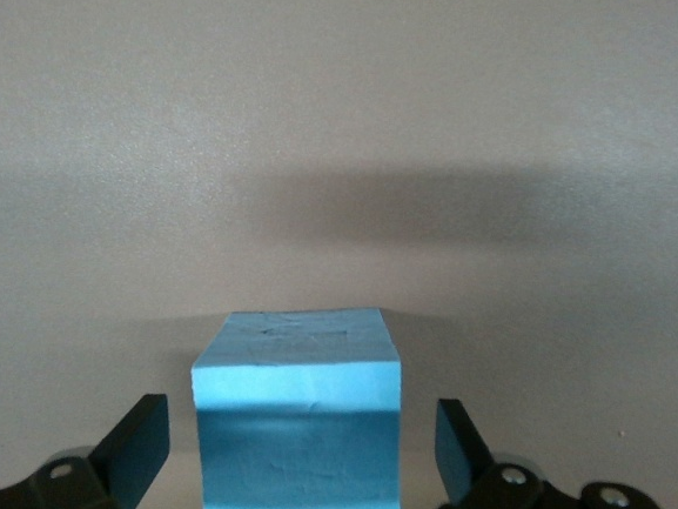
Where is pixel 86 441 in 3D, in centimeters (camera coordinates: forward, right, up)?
(19.3, -10.9, -8.1)

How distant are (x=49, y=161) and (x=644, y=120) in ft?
0.77

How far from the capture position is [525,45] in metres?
0.17

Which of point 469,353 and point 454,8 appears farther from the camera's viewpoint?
point 469,353

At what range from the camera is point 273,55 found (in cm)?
17.2

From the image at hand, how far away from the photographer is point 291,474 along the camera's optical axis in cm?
13.3

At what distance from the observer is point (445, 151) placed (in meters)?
0.18

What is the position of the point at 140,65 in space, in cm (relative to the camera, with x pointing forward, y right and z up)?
(17.1, -7.6, 7.2)

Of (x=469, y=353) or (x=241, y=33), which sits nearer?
(x=241, y=33)

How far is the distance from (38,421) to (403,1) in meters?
0.23

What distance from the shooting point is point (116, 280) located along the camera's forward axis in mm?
183

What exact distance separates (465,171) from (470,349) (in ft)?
0.24

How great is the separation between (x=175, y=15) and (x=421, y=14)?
0.09m

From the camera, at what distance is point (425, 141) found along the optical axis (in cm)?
17.9

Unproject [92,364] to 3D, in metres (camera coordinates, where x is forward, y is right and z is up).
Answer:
(0.188, -0.104, -0.046)

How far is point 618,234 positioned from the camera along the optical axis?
7.35 inches

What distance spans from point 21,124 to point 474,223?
0.597 ft

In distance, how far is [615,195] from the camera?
0.18m

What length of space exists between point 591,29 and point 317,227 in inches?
5.11

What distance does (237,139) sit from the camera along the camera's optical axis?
0.579 ft
